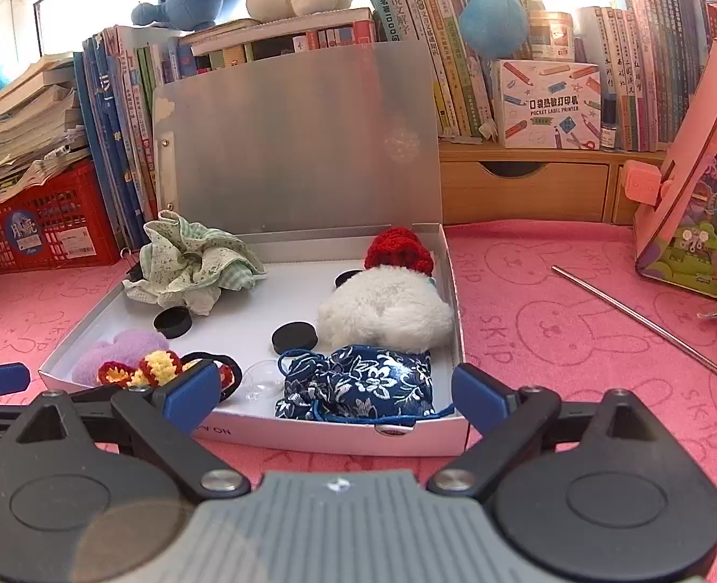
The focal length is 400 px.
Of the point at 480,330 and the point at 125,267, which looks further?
the point at 125,267

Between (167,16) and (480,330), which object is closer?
(480,330)

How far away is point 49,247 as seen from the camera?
1.486 feet

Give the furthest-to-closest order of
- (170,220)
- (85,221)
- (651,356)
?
1. (85,221)
2. (170,220)
3. (651,356)

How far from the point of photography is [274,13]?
36.2 cm

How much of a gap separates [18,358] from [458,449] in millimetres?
405

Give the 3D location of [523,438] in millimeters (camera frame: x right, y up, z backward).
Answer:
(32, -29, -69)

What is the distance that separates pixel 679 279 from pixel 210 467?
1.307 ft

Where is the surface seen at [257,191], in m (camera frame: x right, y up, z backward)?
(-0.105, 0.103, -0.394)

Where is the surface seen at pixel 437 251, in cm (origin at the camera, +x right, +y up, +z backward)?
(7.2, 3.6, -35.7)

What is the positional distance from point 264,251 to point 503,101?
292mm

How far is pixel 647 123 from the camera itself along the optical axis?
1.140 ft

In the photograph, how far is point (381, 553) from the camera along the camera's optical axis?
0.043 meters

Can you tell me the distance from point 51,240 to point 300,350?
46.2 cm

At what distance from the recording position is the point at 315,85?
357mm

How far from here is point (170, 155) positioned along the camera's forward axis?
393mm

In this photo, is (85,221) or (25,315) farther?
(85,221)

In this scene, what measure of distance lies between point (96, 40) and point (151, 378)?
0.390 metres

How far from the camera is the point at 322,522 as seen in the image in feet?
0.160

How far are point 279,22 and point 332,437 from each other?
0.392m

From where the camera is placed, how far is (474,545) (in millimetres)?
43

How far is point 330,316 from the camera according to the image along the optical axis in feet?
0.828

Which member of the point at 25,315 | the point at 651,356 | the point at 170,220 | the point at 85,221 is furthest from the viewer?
the point at 85,221
